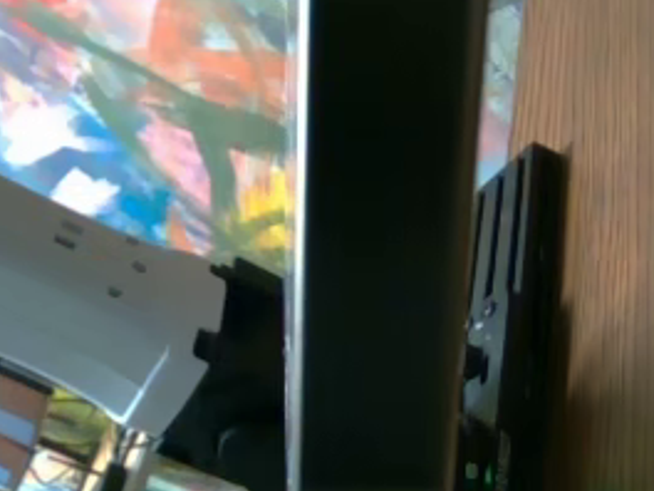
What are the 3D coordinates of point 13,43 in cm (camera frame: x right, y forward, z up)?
(-41.2, 105.9, 26.4)

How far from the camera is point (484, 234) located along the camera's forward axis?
1.554ft

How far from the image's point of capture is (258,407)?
307mm

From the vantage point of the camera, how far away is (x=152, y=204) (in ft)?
4.215

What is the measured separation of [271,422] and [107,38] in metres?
0.817

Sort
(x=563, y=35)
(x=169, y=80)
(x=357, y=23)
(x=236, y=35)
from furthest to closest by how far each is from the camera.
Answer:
(x=169, y=80) → (x=236, y=35) → (x=563, y=35) → (x=357, y=23)

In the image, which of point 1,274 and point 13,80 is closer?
point 1,274

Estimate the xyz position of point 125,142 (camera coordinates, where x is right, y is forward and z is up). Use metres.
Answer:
(-0.295, 1.176, 0.149)

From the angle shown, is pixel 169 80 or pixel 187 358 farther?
pixel 169 80

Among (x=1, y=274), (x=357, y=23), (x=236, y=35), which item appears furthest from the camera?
(x=236, y=35)

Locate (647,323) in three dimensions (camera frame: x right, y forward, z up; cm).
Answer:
(13.6, 34.4, -3.3)

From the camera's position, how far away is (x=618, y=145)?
0.426m

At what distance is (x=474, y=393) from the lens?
0.394 meters

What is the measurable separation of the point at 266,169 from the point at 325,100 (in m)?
1.116

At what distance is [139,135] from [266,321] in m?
0.875

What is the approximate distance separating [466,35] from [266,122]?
104.7cm

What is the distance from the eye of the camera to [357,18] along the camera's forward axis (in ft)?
0.154

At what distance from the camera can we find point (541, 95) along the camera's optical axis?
0.534 m

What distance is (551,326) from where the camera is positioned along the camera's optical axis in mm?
411

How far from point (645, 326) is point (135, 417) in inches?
8.47

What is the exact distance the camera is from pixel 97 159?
122.4 centimetres

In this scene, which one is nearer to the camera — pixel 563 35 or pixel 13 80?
pixel 563 35

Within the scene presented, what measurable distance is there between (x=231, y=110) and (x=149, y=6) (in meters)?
0.173
